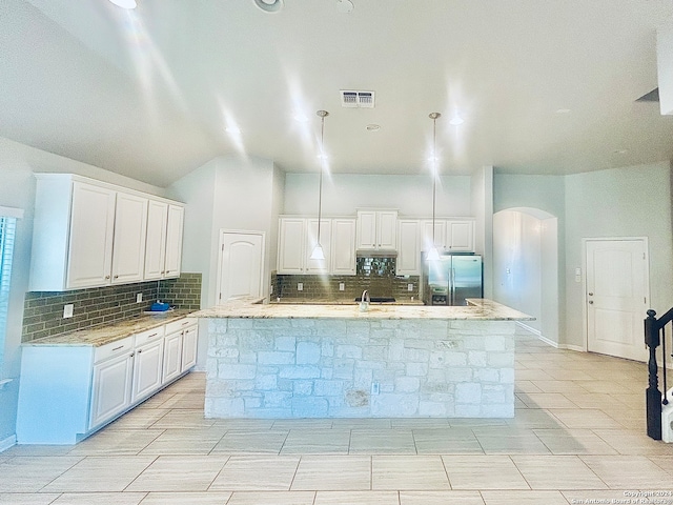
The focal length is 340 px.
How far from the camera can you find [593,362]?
211 inches

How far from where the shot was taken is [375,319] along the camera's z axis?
3174 mm

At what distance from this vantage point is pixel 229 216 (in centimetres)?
514

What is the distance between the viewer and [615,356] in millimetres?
5656

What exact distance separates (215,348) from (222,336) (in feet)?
0.47

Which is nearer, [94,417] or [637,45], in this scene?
[637,45]

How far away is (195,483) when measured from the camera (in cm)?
242

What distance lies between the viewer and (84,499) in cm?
225

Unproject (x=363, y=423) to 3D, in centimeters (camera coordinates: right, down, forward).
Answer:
(26, 166, 327)

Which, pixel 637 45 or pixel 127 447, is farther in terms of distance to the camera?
pixel 127 447

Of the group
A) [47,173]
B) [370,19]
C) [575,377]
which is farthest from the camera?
[575,377]

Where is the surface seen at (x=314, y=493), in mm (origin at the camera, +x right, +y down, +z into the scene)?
(-148, 1658, 2311)

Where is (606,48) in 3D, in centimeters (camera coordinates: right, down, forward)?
(196, -148, 244)

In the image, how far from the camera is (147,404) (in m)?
3.73

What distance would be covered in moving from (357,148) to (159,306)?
141 inches

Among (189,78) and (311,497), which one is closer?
(311,497)

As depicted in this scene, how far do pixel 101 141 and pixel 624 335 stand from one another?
7.91 meters

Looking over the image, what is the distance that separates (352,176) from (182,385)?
4.33 meters

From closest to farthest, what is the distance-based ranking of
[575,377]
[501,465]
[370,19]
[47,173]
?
[370,19] → [501,465] → [47,173] → [575,377]

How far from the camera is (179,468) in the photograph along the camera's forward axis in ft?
8.46

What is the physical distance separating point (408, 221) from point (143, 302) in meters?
4.29

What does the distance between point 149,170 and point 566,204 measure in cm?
691

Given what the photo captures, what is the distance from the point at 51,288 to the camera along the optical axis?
9.95 ft
